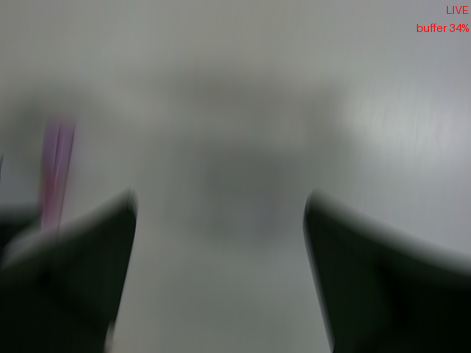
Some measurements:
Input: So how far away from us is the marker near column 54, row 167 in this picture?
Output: 28.9 cm
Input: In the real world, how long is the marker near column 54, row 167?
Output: 10.2 cm
